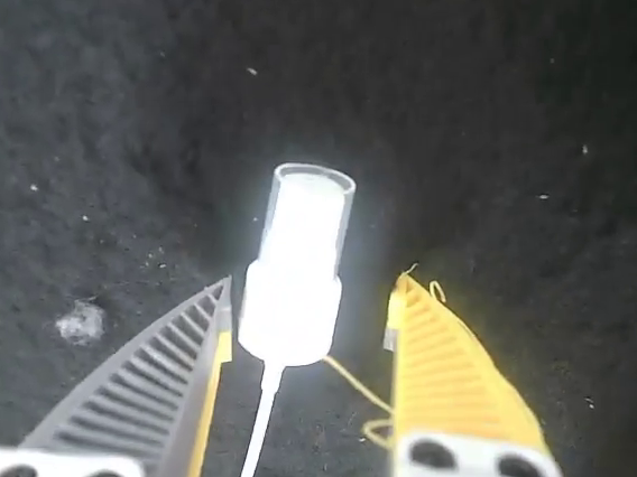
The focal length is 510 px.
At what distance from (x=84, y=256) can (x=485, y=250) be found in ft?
0.33

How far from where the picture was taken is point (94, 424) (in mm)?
82

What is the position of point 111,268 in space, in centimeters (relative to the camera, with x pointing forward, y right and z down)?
(12.8, -5.3, 0.8)

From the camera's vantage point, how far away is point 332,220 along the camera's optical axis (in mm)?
111

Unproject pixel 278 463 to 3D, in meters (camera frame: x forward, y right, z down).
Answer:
(0.166, -0.013, 0.072)

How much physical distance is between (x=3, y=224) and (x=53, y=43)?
46 mm

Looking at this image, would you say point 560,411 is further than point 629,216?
Yes

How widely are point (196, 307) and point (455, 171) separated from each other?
69 mm

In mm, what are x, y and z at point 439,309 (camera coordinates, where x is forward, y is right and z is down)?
(118, 27, 16)

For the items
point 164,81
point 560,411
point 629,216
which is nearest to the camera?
point 164,81

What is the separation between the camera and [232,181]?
0.12 m

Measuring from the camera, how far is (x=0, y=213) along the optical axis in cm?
11.8

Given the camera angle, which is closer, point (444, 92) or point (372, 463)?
point (444, 92)

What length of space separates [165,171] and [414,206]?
61mm

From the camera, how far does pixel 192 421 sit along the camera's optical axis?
9.4cm

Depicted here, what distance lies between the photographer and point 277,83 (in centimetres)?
11.1

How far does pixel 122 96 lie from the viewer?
4.27 inches

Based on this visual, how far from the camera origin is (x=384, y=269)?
0.441ft

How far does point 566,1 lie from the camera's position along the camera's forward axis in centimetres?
10.8

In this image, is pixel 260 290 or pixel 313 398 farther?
pixel 313 398

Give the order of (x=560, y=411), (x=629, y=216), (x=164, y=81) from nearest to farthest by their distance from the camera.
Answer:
(x=164, y=81)
(x=629, y=216)
(x=560, y=411)

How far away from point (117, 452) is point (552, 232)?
0.11 meters

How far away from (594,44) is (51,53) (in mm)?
115
